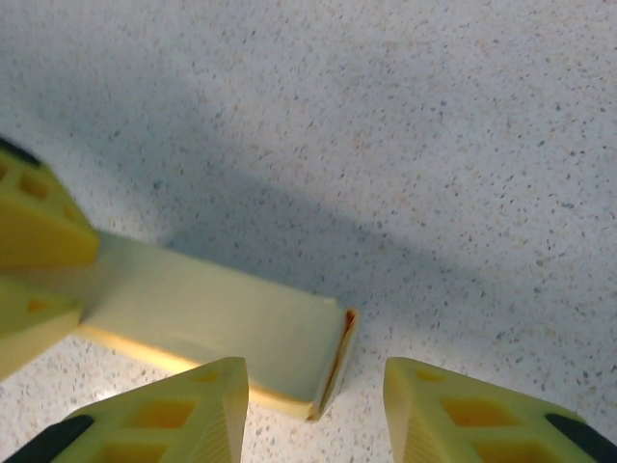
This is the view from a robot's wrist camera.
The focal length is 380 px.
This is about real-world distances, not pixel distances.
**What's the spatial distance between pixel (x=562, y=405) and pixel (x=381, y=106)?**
Roughly 8.7 in

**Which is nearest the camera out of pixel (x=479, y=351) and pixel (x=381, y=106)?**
Pixel (x=479, y=351)

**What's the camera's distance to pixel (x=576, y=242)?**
Roughly 9.2 in

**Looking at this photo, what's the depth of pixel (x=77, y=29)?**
Roughly 13.8 in

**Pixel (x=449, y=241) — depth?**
Roughly 9.6 in

